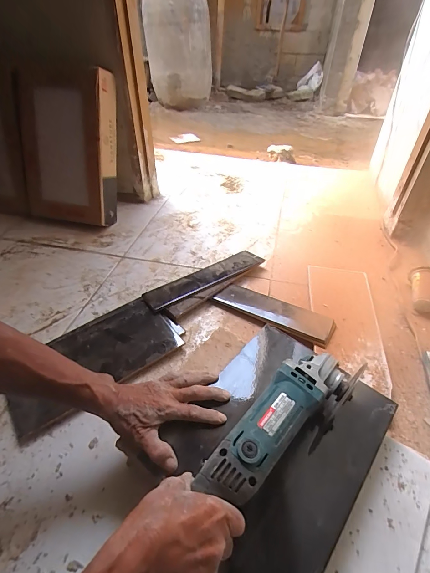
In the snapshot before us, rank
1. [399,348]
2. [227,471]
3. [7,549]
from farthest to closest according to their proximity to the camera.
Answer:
[399,348]
[7,549]
[227,471]

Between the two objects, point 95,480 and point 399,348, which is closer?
point 95,480

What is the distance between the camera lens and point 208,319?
67.9 cm

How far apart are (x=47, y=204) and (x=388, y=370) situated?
98.6 cm

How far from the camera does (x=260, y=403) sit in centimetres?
36.9

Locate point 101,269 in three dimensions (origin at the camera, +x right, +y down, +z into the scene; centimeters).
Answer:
(-30.0, -4.5, 81.1)

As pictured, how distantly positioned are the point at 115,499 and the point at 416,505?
1.306 ft

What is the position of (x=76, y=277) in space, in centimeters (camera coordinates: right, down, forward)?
(-35.0, -2.2, 77.7)

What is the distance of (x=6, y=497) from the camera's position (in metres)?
0.423

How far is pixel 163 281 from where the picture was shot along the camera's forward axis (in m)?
0.765

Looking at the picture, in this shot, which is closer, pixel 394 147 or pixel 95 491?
pixel 95 491

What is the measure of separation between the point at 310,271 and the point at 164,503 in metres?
0.651

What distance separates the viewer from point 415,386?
565 mm

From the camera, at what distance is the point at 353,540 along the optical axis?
36.7 centimetres

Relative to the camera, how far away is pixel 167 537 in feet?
0.832

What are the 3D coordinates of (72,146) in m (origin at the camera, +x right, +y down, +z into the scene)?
(-0.393, -0.384, 0.844)

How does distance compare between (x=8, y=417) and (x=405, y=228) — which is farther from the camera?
(x=405, y=228)

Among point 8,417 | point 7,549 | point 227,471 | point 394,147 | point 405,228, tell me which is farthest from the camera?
point 394,147

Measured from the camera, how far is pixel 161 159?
1.629 meters

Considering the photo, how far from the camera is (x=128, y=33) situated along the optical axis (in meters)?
0.791

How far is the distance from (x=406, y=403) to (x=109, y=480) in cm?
50.3

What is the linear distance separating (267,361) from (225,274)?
0.967 feet

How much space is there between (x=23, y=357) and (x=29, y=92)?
0.815 m
